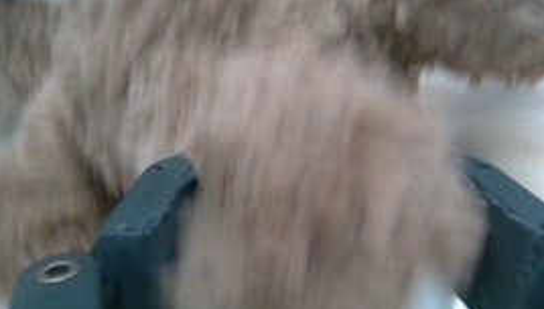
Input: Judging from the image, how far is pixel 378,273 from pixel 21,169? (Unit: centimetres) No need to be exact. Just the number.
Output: 10
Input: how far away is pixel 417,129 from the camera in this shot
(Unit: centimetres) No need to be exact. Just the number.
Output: 8
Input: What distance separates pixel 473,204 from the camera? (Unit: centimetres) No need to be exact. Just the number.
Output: 7
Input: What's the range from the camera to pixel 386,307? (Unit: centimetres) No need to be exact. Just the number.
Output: 7
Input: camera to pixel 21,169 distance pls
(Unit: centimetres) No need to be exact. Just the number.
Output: 12
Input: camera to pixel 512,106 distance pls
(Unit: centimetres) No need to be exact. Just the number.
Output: 21
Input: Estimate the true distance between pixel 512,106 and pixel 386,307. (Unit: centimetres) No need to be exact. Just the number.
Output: 18
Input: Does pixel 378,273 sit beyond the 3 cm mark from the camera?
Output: Yep
